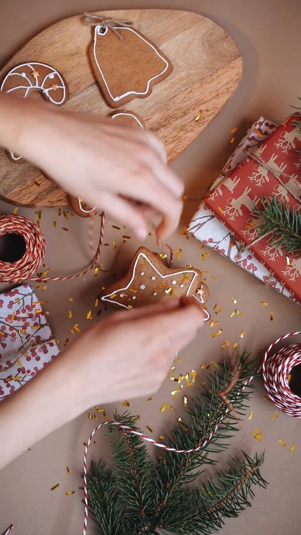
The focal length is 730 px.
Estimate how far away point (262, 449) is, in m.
0.80
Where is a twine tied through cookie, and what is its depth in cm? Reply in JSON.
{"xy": [106, 23], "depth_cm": 78.9}
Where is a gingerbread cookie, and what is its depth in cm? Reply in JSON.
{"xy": [154, 283], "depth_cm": 78.7}
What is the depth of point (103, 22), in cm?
78.7
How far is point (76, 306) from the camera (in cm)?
80.9
